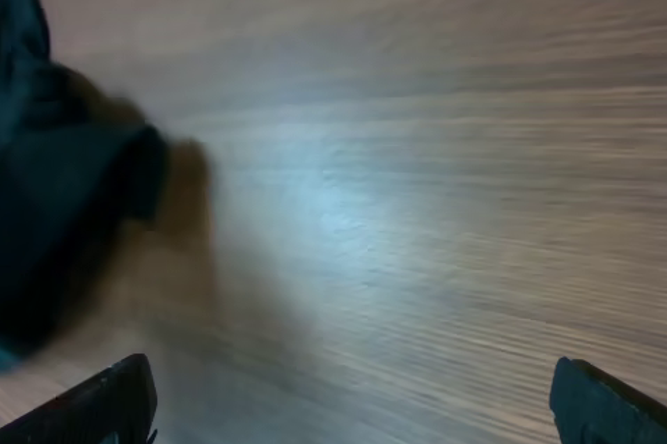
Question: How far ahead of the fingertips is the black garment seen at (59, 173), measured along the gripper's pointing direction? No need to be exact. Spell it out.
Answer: two hundred thirty-seven millimetres

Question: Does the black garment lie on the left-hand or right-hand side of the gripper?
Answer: left

